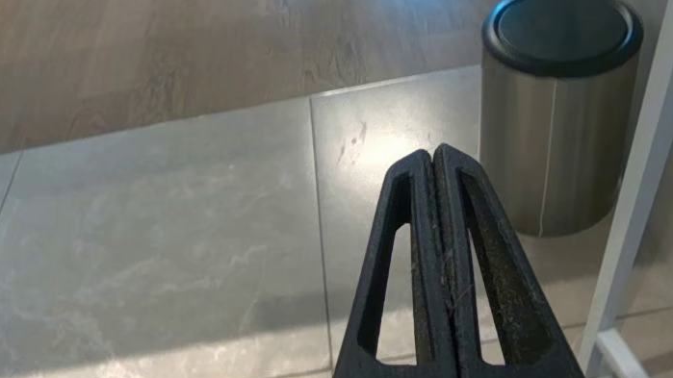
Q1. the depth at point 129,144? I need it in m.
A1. ~1.255 m

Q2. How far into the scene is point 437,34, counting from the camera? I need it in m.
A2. ~1.334 m

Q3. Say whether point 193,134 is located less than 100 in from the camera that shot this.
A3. Yes

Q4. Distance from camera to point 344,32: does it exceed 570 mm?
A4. Yes

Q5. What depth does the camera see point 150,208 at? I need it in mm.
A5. ~1129 mm

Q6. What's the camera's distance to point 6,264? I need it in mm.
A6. ~1098 mm

